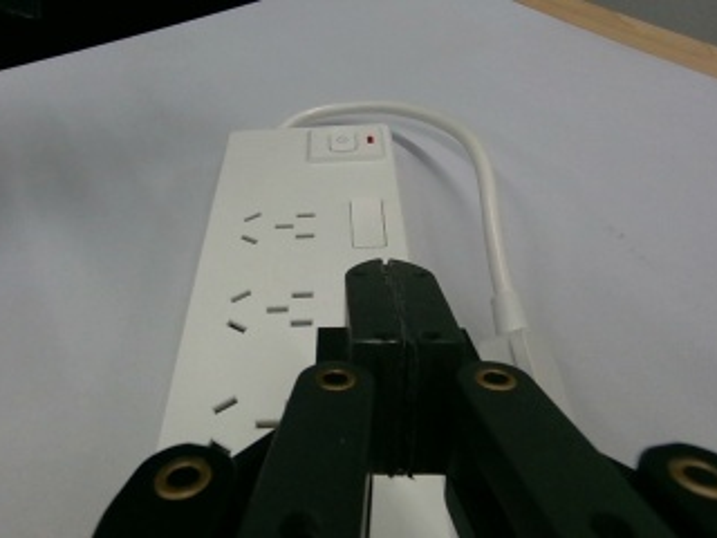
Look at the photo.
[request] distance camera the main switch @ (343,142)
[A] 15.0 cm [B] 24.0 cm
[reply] B
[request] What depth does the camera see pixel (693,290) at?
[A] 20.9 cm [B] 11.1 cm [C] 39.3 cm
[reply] A
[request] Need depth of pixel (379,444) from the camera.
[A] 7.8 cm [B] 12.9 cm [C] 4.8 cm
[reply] A
